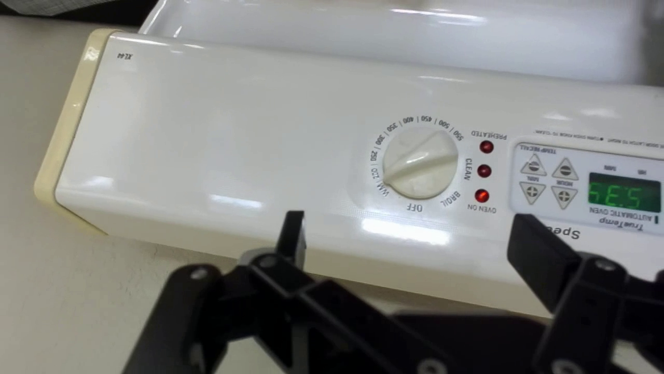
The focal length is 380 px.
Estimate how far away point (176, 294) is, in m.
0.100
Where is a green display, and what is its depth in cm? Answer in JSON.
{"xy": [625, 192], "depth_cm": 25.3}
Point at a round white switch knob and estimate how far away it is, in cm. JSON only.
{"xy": [421, 163], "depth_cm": 25.5}
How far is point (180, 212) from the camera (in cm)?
28.6
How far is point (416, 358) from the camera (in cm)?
7.1
